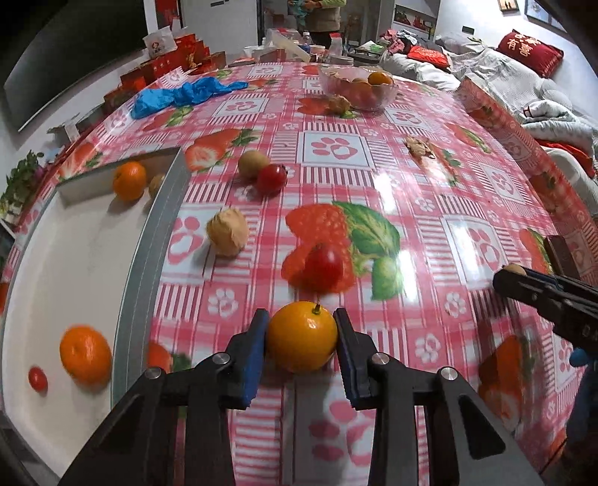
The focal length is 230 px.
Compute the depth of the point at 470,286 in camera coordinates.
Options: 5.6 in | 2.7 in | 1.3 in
5.6 in
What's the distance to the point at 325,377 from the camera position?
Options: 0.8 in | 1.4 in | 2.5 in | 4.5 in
4.5 in
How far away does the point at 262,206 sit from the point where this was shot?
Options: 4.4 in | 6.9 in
6.9 in
